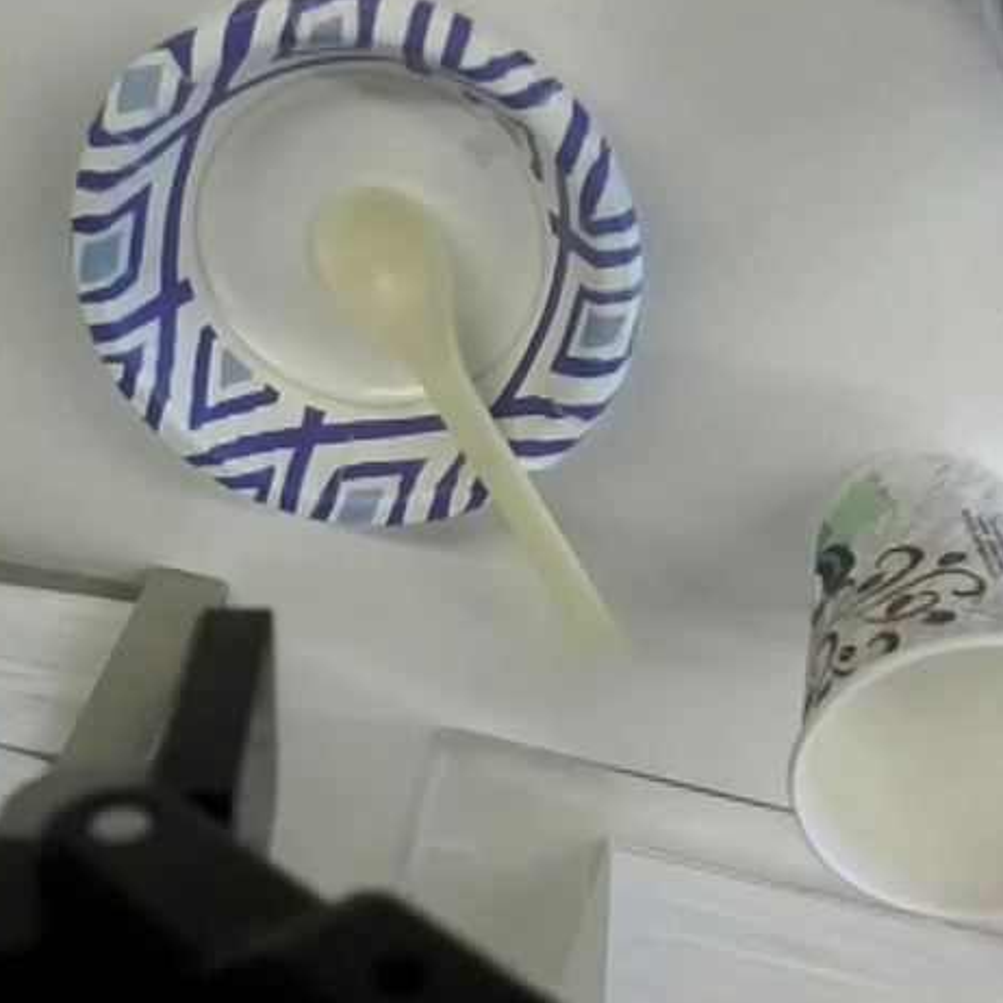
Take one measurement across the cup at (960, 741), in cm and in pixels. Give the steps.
Real size ≈ 12.4 cm
Endpoints: (942, 454), (972, 913)
Apparent size = √((972 − 942)² + (913 − 454)²) = 460 px
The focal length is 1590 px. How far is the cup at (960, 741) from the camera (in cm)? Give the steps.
Depth = focal length × real size / apparent size = 1590 × 12.4 / 460 = 42.9 cm
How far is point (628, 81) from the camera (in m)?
0.41
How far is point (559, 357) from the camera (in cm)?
42.8
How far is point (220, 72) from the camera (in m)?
0.41
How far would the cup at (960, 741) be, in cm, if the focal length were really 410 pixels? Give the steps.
Depth = focal length × real size / apparent size = 410 × 12.4 / 460 = 11.1 cm
